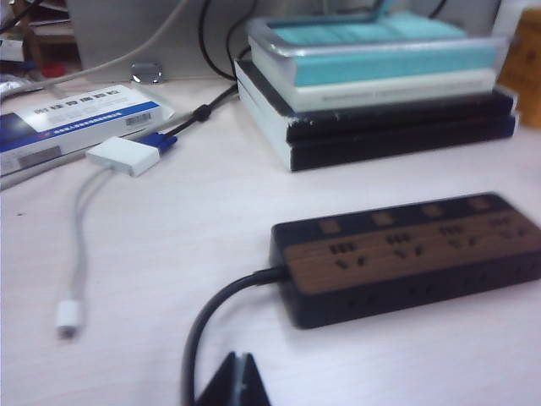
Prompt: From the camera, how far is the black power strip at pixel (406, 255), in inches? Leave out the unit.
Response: 9.9

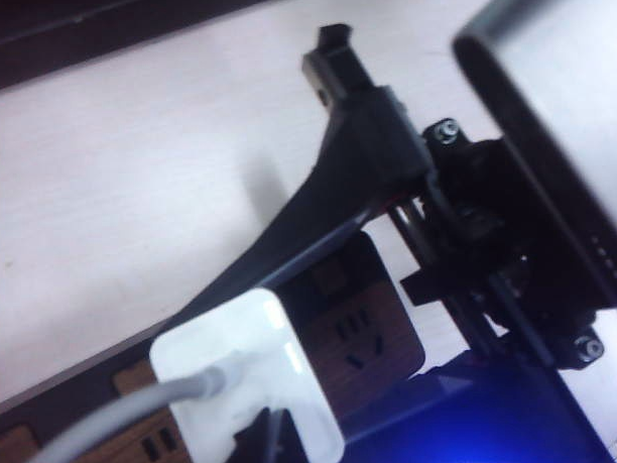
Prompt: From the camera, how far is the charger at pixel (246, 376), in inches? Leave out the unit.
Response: 4.0

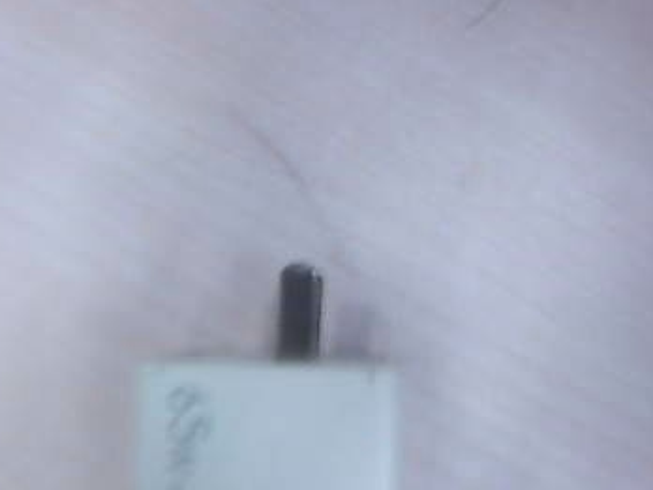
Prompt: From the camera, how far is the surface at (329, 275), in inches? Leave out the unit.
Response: 6.9

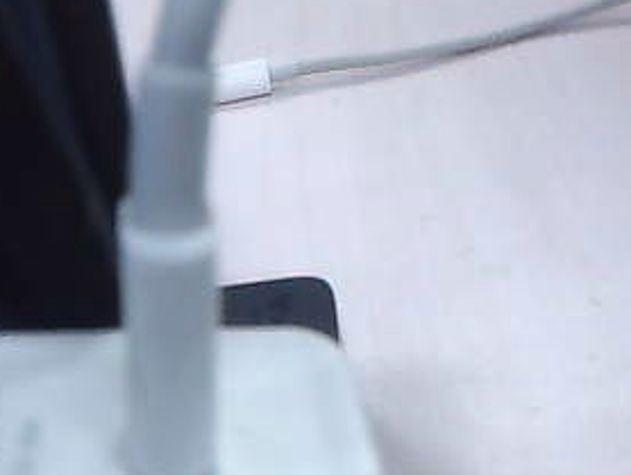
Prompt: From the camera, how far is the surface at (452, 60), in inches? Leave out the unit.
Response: 13.4

